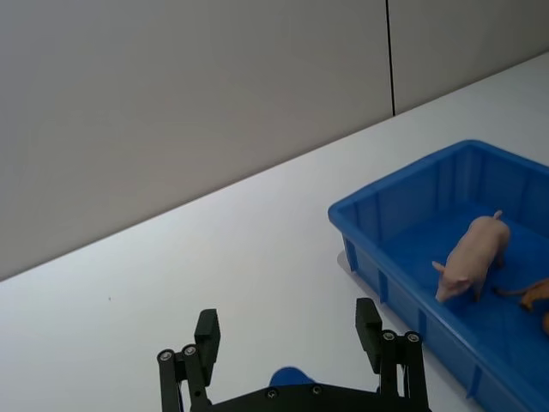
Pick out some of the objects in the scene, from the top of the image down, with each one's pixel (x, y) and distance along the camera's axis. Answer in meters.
1. blue plastic bin: [392, 228]; 0.345 m
2. pink toy pig: [486, 239]; 0.261 m
3. blue object: [288, 375]; 0.236 m

